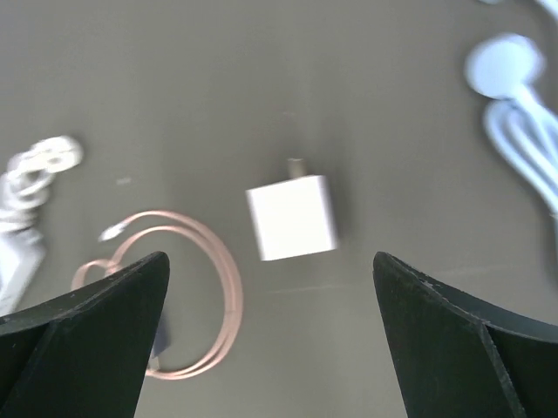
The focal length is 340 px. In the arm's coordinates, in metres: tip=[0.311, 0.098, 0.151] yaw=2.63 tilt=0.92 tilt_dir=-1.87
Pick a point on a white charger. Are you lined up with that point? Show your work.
White charger: pixel (291, 209)
Spot straight below the gripper: (310, 242)
Gap right in the picture ≈ -0.014 m
Gap up in the picture ≈ 0.024 m
Picture right, in the arm's axes = (cos(yaw), sin(yaw)) = (cos(2.63), sin(2.63)) = (-0.872, 0.490)
Picture up, in the arm's axes = (-sin(yaw), cos(yaw)) = (-0.490, -0.872)
Move = gap right × picture right + gap up × picture up = -0.014 × (-0.872, 0.490) + 0.024 × (-0.490, -0.872) = (0.000, -0.028) m
New position = tip + move = (0.311, 0.098) + (0.000, -0.028) = (0.311, 0.070) m
Length of the move = √(0.000² + (-0.028)²) = 0.028 m
Lined up (within 0.02 m)? 0.028 ≥ 0.02, so no
